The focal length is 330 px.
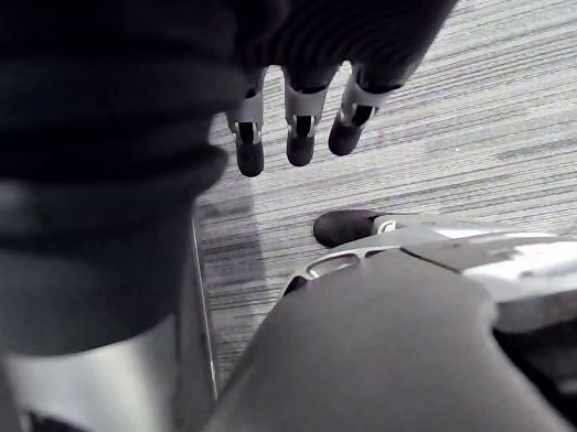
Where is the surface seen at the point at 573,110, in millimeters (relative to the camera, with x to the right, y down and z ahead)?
(479, -177, 608)

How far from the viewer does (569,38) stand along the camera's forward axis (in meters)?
0.614

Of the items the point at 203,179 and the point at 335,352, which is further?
the point at 335,352

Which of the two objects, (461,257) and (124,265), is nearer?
(124,265)

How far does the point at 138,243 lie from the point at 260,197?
2.066 ft

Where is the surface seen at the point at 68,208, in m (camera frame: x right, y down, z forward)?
(-0.039, -0.001, 0.057)

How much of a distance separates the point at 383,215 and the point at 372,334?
516mm

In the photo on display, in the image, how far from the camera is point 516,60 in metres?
0.626

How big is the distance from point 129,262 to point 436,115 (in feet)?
2.237

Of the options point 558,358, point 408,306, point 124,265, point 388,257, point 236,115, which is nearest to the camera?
point 124,265

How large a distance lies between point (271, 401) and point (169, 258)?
0.050m

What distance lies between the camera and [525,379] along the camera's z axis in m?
0.081

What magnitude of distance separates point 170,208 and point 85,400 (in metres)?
0.043

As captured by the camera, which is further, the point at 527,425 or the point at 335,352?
the point at 335,352

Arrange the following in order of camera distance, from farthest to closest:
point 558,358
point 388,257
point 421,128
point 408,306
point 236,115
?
point 421,128 > point 388,257 > point 236,115 > point 408,306 > point 558,358

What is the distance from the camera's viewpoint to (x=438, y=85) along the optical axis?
0.646 metres

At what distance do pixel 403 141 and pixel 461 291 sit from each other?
58.0cm

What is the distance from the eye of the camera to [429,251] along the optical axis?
17.1 cm

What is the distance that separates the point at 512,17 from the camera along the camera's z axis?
63.1 cm

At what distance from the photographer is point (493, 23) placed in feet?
2.086

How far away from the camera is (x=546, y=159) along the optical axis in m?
0.610

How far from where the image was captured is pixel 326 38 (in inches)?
3.09

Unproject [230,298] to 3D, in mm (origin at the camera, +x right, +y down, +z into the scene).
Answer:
(-115, 162, 644)
